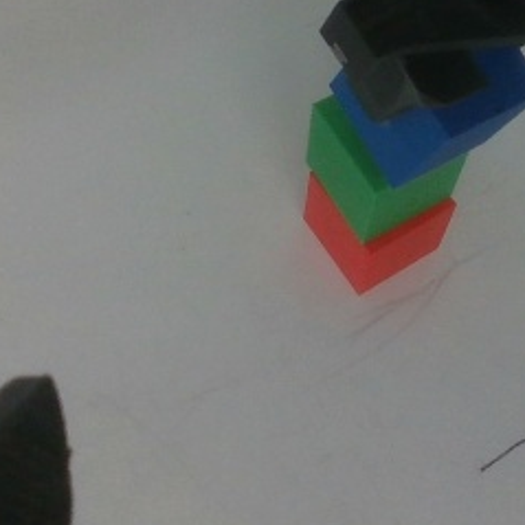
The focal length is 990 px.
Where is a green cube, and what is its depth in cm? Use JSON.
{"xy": [376, 203], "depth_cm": 41.1}
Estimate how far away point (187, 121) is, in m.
0.539
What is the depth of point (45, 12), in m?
0.569
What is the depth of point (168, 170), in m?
0.524
